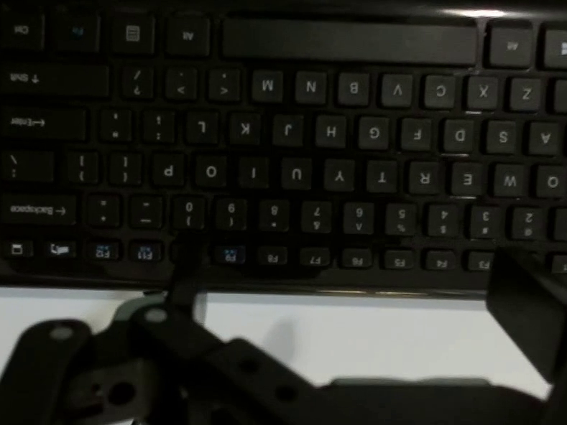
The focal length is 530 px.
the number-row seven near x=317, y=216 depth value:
9.3 inches.
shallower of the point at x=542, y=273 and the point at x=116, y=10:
The point at x=542, y=273.
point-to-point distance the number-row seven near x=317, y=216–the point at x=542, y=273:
4.3 inches.
